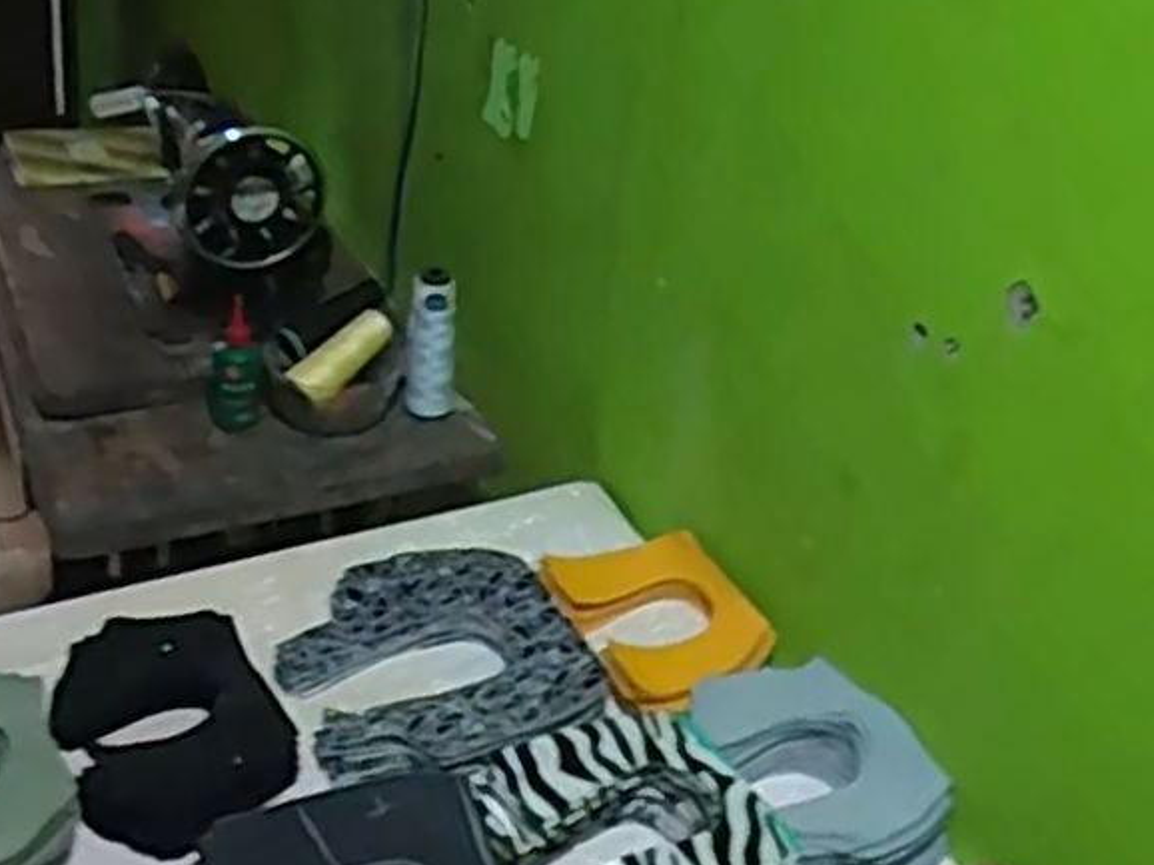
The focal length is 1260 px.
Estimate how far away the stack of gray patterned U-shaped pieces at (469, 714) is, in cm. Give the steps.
Endpoints: (314, 754), (587, 644)
Real size ≈ 19.7 cm
Size in pixels = √((587 - 314)² + (754 - 644)²) = 294 px
Depth = focal length × real size / size in pixels = 1260 × 19.7 / 294 = 84.4 cm
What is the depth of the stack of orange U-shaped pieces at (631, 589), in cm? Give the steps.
Endpoints: (568, 555), (674, 708)
Real size ≈ 13.4 cm
Size in pixels = √((674 - 568)² + (708 - 555)²) = 186 px
Depth = focal length × real size / size in pixels = 1260 × 13.4 / 186 = 90.8 cm
